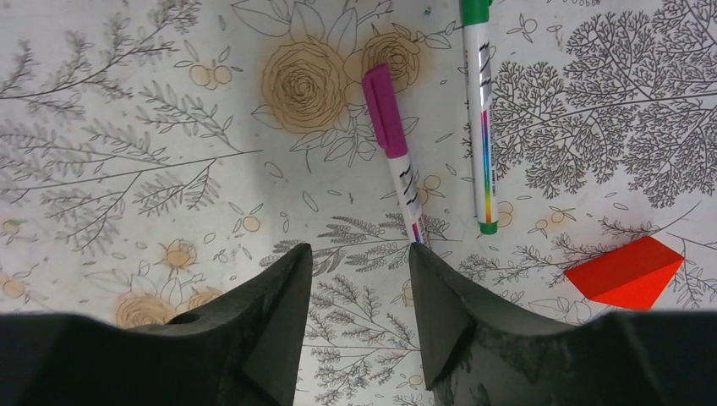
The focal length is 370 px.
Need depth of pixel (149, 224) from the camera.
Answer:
8 inches
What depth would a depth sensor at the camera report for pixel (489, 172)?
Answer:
7 inches
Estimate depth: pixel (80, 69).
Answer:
7 inches
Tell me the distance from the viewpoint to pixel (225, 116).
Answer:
7 inches
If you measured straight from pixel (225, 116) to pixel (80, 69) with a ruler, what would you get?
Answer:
3 inches
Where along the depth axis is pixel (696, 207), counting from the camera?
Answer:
8 inches
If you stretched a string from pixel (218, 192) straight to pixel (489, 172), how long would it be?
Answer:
5 inches
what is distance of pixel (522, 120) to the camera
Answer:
7 inches
